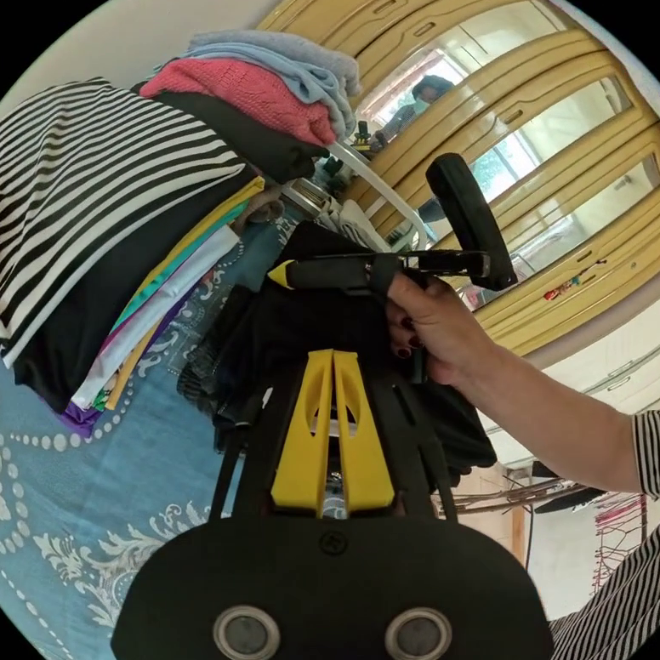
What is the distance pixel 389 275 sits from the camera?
0.505ft

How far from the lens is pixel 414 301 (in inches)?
6.02

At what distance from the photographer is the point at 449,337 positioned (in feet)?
0.516

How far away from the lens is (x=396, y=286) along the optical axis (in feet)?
0.503

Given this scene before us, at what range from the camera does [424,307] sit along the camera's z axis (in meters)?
0.153

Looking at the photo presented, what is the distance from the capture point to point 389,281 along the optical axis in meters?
0.155
